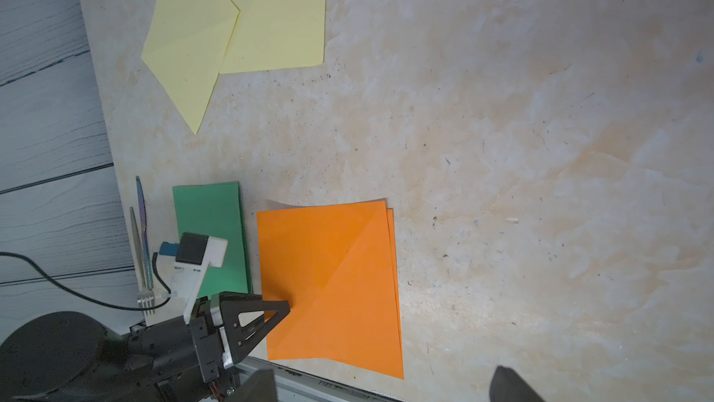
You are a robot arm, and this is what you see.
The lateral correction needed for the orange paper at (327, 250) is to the left.
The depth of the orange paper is 35.0 centimeters.
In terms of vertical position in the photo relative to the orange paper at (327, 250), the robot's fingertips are further down.
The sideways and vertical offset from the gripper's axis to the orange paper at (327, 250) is 7.7 centimeters to the left and 10.4 centimeters down.
